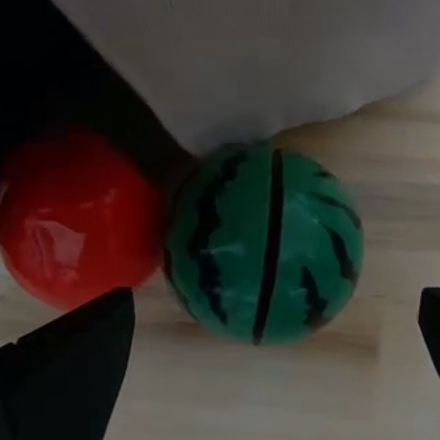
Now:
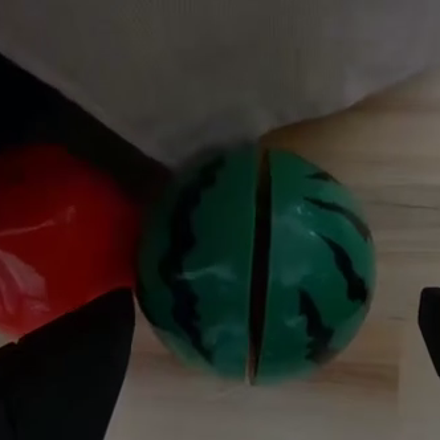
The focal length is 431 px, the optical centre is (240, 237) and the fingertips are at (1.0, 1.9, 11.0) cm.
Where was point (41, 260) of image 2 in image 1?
[79, 235]
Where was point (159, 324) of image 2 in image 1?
[184, 291]
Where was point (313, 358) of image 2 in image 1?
[309, 323]
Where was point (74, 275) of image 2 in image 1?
[105, 248]
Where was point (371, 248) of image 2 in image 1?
[361, 237]
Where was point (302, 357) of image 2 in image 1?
[301, 322]
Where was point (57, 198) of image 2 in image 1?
[99, 182]
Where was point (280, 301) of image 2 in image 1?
[287, 276]
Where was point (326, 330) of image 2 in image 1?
[321, 301]
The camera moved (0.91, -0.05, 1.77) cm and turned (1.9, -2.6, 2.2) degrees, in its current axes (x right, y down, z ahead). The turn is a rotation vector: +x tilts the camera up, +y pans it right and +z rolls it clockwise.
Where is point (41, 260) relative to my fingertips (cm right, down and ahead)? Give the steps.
Match in image 1: (79, 235)
Lens distortion: small
Without the rotation = (79, 235) rotated by (-1.9, 2.6, -2.2) degrees = (101, 255)
Shift in x = 101 - 41 = 60 px
Pixels from centre = 101 - 240 = -139 px
Depth = (focal length × move right - pixels from centre × move ahead) / shift = (431 × 0.91 - (-139) × 1.77) / 60 = (392.21 - (-246.03)) / 60 = 638.24 / 60 = 10.6 cm
Right of the camera = (x - centre x) × depth / focal length = (41 - 240) × 10.6 / 431 = -4.9 cm
Down from the camera = (y - centre y) × depth / focal length = (260 - 237) × 10.6 / 431 = 0.6 cm
From the fingertips = (right, down, depth) - fingertips = (-4.9, 0.6, 10.6) - (1.0, 1.9, 11.0) = (-5.9, -1.3, -0.4) cm
Between the fingers? no
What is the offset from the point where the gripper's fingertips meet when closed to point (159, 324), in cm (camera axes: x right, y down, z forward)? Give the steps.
Match in image 1: (184, 291)
Lens distortion: small
Without the rotation = (184, 291) rotated by (-1.9, 2.6, -2.2) degrees = (206, 307)
Shift in x = 206 - 159 = 47 px
Pixels from centre = 206 - 240 = -34 px
Depth = (focal length × move right - pixels from centre × move ahead) / shift = (431 × 0.91 - (-34) × 1.77) / 47 = (392.21 - (-60.18)) / 47 = 452.39 / 47 = 9.6 cm
Right of the camera = (x - centre x) × depth / focal length = (159 - 240) × 9.6 / 431 = -1.8 cm
Down from the camera = (y - centre y) × depth / focal length = (324 - 237) × 9.6 / 431 = 1.9 cm
From the fingertips = (right, down, depth) - fingertips = (-1.8, 1.9, 9.6) - (1.0, 1.9, 11.0) = (-2.8, 0.0, -1.4) cm
Between the fingers? maybe
